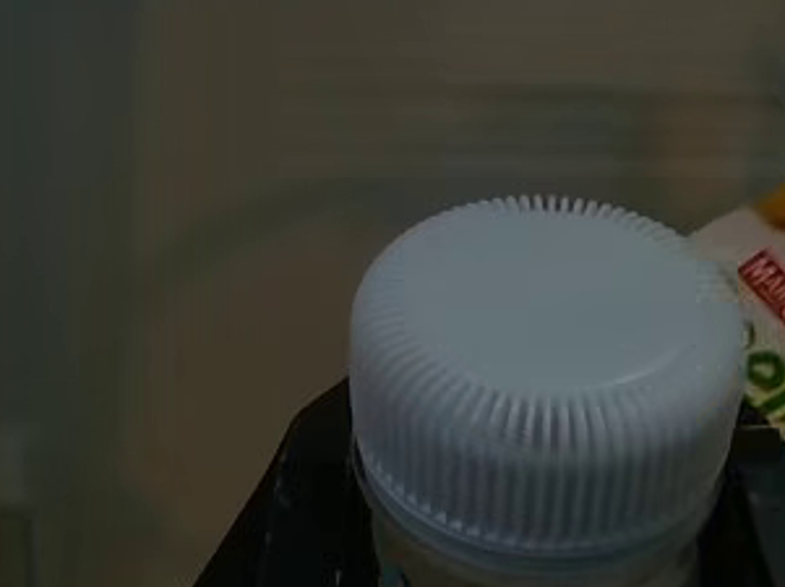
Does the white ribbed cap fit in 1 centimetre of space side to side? no
